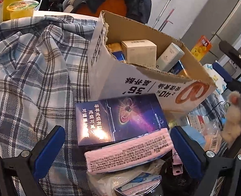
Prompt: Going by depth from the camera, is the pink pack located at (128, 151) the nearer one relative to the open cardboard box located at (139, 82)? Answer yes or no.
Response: yes

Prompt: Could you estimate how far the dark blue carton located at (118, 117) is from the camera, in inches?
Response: 5 in

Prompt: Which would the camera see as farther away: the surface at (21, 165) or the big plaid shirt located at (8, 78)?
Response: the big plaid shirt located at (8, 78)

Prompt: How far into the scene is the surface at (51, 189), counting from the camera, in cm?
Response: 9 cm

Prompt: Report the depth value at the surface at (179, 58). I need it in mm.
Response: 247 mm

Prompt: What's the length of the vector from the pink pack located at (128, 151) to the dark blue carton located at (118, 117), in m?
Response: 0.04 m

